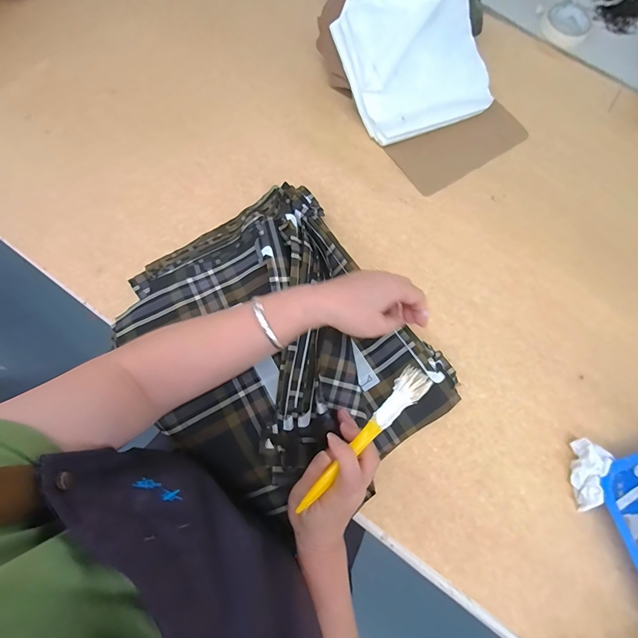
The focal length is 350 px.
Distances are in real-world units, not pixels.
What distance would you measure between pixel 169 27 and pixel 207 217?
0.37 meters

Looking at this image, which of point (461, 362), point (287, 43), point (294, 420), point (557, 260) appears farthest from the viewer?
point (287, 43)

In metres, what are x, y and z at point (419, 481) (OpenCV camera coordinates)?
(0.123, 0.198, 0.426)

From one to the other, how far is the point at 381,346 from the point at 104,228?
0.42m

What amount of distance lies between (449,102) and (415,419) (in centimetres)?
50.0

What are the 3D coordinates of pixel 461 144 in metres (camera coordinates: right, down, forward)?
(0.242, -0.297, 0.594)

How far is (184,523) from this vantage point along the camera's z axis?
0.24 meters

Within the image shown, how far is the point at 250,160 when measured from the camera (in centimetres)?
55.2

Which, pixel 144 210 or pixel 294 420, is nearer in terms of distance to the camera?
pixel 294 420

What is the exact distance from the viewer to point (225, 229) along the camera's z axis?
1.656 ft

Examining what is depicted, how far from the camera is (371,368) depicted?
44.5 cm

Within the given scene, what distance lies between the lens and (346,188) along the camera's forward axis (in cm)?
54.6

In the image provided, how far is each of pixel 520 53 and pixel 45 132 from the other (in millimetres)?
817

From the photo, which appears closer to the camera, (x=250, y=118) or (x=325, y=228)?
(x=325, y=228)

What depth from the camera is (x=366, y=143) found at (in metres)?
0.57

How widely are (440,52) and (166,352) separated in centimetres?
59.7

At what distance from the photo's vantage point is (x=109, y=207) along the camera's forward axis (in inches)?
20.22

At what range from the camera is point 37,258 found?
1.545ft

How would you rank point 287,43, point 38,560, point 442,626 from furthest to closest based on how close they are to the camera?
point 442,626
point 287,43
point 38,560

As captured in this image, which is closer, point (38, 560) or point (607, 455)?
point (38, 560)

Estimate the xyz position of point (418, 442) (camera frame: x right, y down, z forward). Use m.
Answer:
(0.126, 0.155, 0.440)

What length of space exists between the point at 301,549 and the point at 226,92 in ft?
2.18

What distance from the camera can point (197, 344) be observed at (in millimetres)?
323
